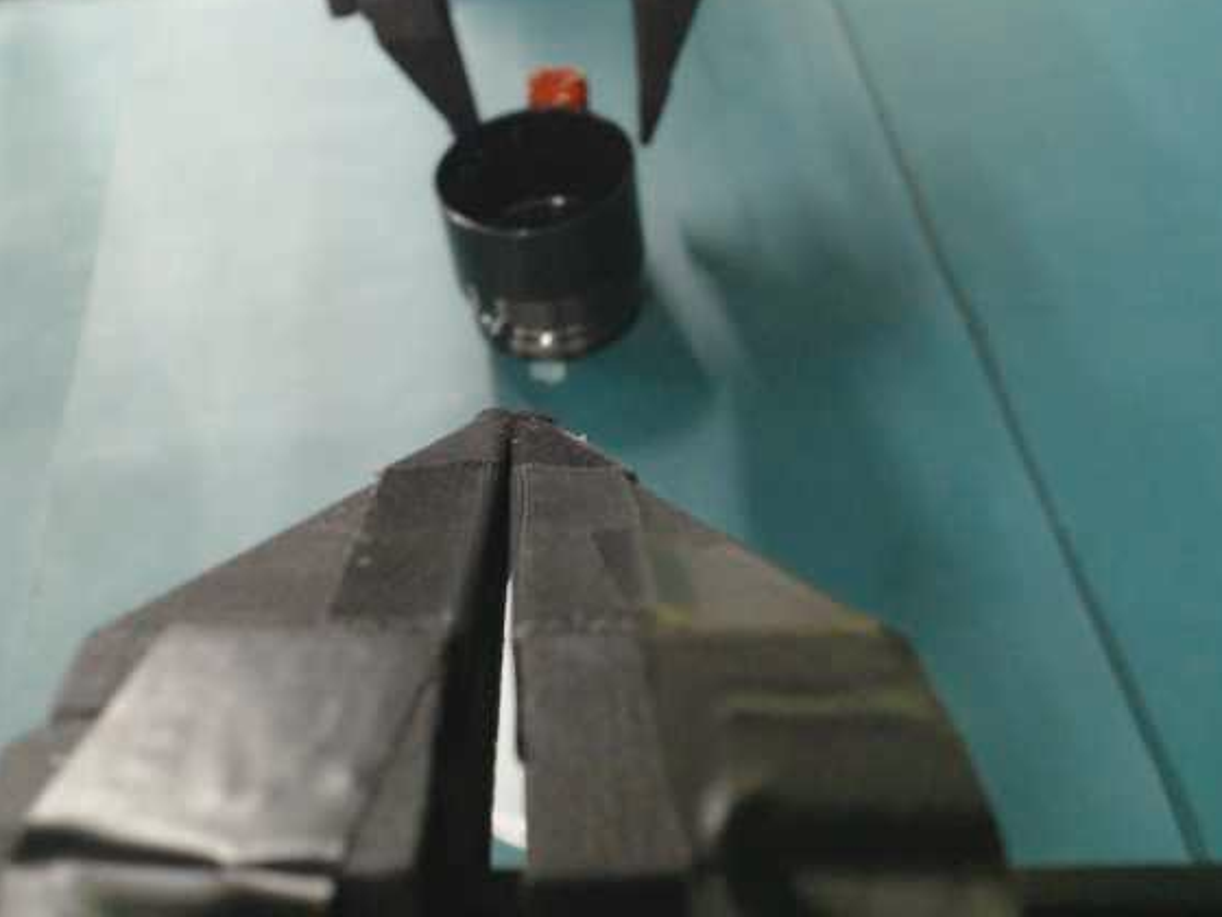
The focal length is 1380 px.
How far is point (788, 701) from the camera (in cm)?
6.2
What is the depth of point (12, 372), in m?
0.55
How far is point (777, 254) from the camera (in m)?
0.54
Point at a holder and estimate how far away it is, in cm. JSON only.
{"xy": [542, 230], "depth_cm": 45.8}
